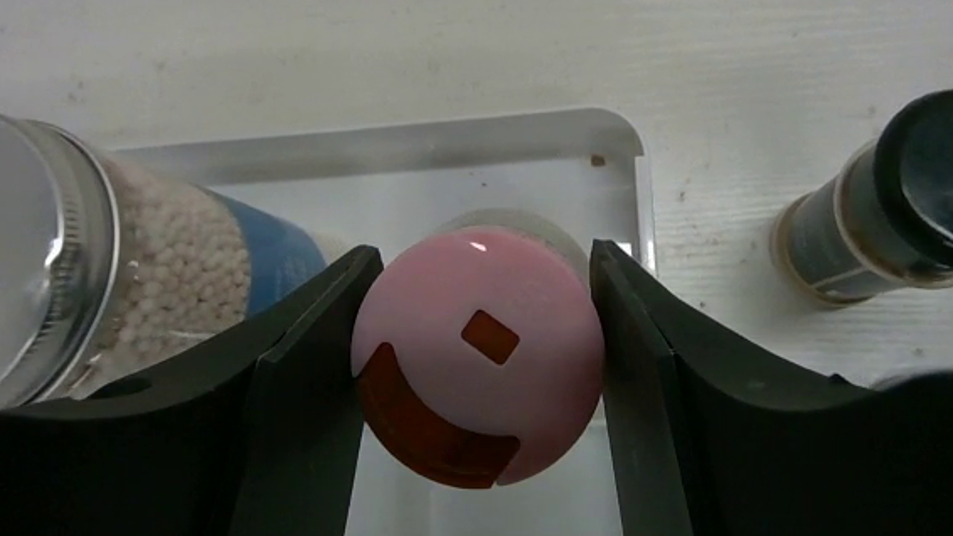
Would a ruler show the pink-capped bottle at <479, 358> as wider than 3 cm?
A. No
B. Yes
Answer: B. Yes
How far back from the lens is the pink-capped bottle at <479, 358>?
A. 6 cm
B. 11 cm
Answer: B. 11 cm
